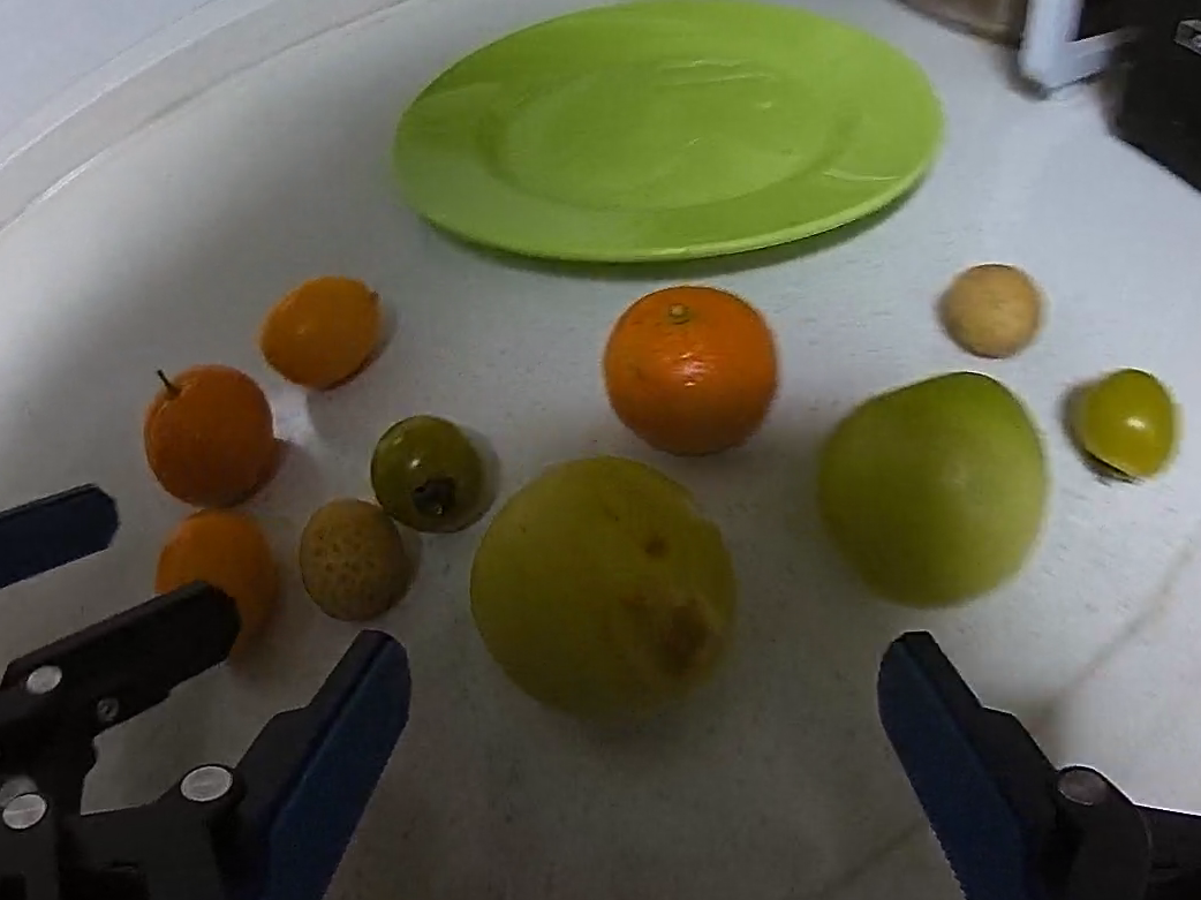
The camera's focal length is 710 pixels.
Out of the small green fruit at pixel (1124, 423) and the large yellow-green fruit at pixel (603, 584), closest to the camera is the large yellow-green fruit.
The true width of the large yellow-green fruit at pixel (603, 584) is 0.045 m.
